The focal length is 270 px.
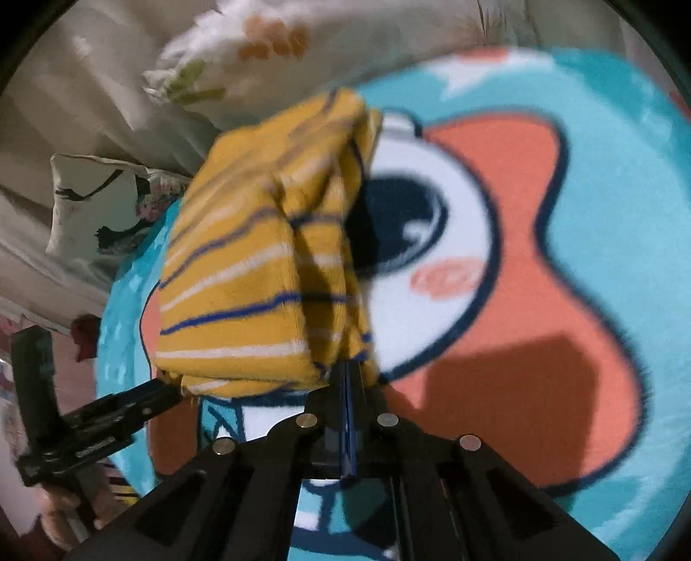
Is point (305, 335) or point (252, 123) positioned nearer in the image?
point (305, 335)

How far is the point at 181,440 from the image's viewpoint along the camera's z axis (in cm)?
18.8

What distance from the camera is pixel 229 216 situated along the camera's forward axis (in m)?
0.146

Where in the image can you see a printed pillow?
(95, 202)

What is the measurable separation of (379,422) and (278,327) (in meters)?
0.061

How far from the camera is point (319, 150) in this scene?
14.5 centimetres

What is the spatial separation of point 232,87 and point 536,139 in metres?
0.318

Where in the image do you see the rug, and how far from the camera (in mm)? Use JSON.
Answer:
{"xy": [561, 215], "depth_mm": 102}

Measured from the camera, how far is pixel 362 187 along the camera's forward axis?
0.594 feet

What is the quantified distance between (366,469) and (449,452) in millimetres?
25

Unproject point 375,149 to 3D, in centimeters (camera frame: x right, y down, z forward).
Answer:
(2.7, -11.7, 18.9)

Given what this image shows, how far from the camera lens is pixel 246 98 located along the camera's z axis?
0.245 meters

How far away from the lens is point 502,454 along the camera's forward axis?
0.086 meters

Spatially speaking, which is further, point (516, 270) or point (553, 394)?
point (516, 270)

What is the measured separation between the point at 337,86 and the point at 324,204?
216 millimetres

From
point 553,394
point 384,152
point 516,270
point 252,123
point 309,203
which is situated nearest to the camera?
point 553,394

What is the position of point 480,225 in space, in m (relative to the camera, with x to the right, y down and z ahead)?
(0.076, -0.038, 0.128)

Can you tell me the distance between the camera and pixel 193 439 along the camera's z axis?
182 mm

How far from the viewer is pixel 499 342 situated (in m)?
0.105
